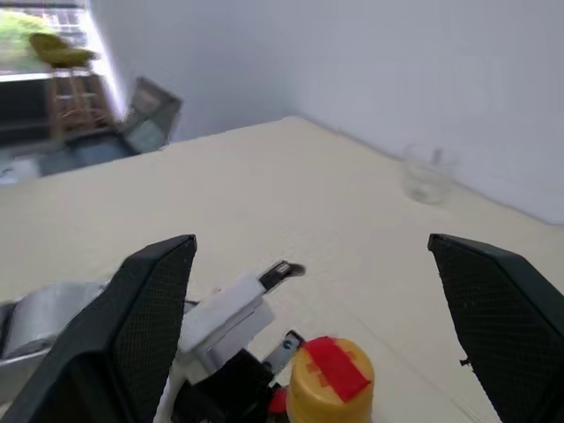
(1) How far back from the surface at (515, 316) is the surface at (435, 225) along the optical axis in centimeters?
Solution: 45.3 cm
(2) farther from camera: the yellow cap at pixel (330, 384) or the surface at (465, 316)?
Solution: the yellow cap at pixel (330, 384)
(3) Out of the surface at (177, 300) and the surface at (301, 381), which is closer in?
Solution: the surface at (177, 300)
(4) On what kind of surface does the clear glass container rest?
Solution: A plain, cream-coloured tabletop
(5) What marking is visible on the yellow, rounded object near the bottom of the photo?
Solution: It bears a red band or strip across its yellow surface.
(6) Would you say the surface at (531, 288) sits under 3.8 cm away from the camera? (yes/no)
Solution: no
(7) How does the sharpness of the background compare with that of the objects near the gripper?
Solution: The background is noticeably blurrier than the objects near the gripper.
